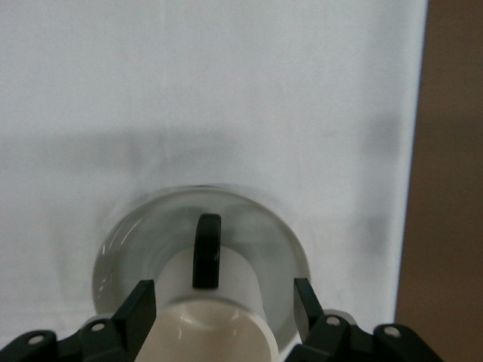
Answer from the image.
> From this photo, how wide is the dark handle?
1.6 cm
> I need the actual distance from the mug @ (219, 320) to the dark handle @ (207, 249), not the on-screen one.
(1) 6.1 cm (2) 3.3 cm
1
